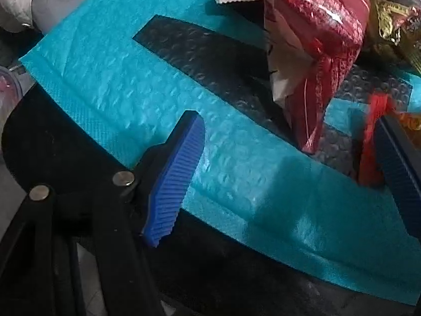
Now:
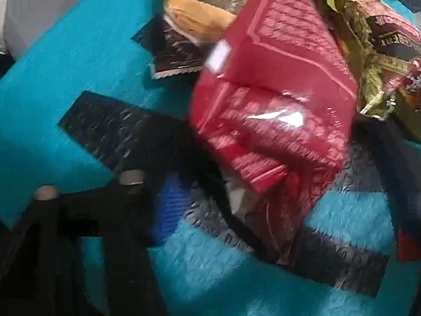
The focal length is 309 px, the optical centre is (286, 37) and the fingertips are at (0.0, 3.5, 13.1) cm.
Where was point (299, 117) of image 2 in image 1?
[336, 6]
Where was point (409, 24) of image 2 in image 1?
out of view
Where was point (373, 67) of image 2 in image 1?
[384, 9]
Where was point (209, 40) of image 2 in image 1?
out of view
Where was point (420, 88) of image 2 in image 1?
[416, 29]
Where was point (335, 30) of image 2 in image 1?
out of view
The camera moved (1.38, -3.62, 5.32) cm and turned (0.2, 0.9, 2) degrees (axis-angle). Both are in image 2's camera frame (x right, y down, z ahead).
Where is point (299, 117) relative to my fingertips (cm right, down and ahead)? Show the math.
Match in image 1: (336, 6)
Lens distortion: small
Corrected for the turn = (336, 6) rotated by (-0.2, -0.9, -2) degrees = (330, 6)
Parallax in y = 6 - 117 = -111 px
Pixels from centre = 6 - 37 = -31 px
Depth = (focal length · move down - pixels from centre · move ahead) / parallax = (309 · (-3.62) - (-31) · 5.32) / (-111) = (-1118.58 - (-164.92)) / (-111) = -953.66 / (-111) = 8.6 cm
Right of the camera = (x - centre x) · depth / focal length = (299 - 286) · 8.6 / 309 = 0.4 cm
Down from the camera = (y - centre y) · depth / focal length = (117 - 37) · 8.6 / 309 = 2.2 cm
Offset = (right, down, depth) - fingertips = (0.4, 2.2, 8.6) - (0.0, 3.5, 13.1) = (0.4, -1.3, -4.5) cm
If I closed now, would that point be between the fingertips? no
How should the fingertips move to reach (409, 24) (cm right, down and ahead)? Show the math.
Match in image 1: out of view, so can't triangulate
Estimated depth ≈ 14.7 cm
Right of the camera ≈ 6.2 cm
Down from the camera ≈ -0.6 cm
Offset = (right, down, depth) - fingertips = (6.2, -0.6, 14.7) - (0.0, 3.5, 13.1) = (6.2, -4.1, 1.6) cm
If I closed now, would that point be between the fingertips? no
